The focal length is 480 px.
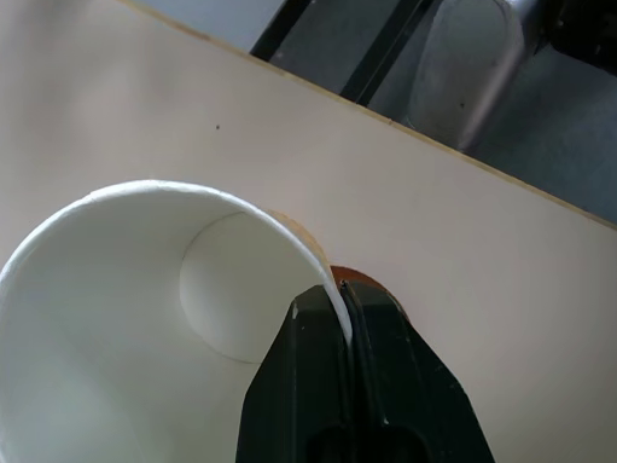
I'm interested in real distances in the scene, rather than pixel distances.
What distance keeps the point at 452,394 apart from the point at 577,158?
3.029ft

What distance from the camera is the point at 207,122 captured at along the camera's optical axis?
0.317 meters

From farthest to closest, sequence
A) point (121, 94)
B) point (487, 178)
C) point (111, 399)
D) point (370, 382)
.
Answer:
1. point (121, 94)
2. point (487, 178)
3. point (111, 399)
4. point (370, 382)

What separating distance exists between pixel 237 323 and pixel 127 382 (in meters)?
0.042

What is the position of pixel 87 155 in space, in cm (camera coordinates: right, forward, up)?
(-16.5, 34.5, 5.7)

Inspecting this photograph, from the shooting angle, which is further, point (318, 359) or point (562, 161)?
point (562, 161)

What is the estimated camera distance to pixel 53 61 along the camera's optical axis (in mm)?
373

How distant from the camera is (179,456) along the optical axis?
0.110m

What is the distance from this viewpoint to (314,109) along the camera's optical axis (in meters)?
0.296

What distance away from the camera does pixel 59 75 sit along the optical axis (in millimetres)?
368

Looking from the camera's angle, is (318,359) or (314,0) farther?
(314,0)

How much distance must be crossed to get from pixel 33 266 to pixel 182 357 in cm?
6.5

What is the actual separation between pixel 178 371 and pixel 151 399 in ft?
0.053

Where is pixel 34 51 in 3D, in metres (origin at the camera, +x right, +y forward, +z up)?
(-0.228, 0.382, 0.150)

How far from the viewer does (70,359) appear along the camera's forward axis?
99 millimetres

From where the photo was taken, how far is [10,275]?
0.079 meters

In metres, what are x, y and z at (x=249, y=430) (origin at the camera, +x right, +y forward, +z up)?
(-0.008, 0.062, -0.026)

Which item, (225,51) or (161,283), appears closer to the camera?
(161,283)

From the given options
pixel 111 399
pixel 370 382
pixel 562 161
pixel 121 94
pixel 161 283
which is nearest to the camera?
pixel 370 382

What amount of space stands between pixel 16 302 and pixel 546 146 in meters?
0.932

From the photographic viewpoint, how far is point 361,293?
0.081 meters

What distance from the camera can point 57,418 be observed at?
9.2 cm

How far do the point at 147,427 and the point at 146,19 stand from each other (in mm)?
327
